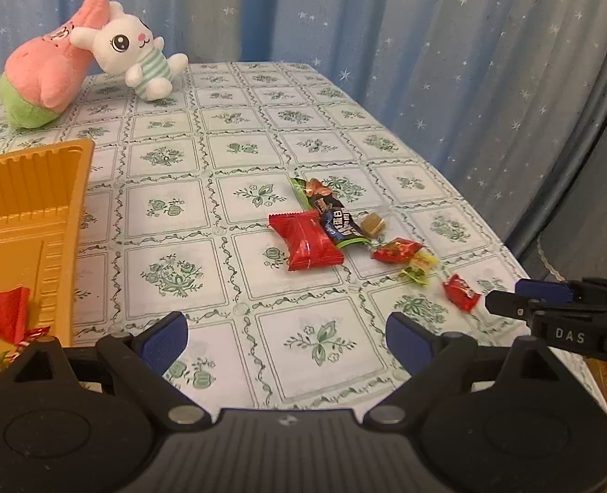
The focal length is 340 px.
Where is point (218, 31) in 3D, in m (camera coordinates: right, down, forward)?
(-0.176, -0.455, 0.608)

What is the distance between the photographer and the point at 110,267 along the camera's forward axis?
268 millimetres

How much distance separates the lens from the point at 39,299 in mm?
227

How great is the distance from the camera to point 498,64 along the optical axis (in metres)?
0.816

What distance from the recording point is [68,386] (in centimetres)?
5.9

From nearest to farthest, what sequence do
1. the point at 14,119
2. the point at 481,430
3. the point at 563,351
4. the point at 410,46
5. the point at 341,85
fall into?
the point at 481,430 → the point at 563,351 → the point at 14,119 → the point at 410,46 → the point at 341,85

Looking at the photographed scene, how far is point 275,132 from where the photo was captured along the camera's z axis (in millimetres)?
459

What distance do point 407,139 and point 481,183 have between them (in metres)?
0.426

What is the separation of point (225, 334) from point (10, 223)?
269mm

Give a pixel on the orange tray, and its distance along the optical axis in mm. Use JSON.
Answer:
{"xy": [15, 199], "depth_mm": 268}

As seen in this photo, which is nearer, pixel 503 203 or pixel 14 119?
pixel 14 119

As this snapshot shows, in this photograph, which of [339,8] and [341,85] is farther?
[341,85]

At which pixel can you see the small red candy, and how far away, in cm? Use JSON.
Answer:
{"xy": [461, 292], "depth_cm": 29.4}

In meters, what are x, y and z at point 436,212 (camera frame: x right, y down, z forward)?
(0.164, -0.040, 0.401)

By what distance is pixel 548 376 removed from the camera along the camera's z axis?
0.224 ft

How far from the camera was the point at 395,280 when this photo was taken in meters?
0.317

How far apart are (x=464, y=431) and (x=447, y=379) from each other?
21 mm

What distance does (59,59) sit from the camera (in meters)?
0.337

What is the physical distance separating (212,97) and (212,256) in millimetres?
338
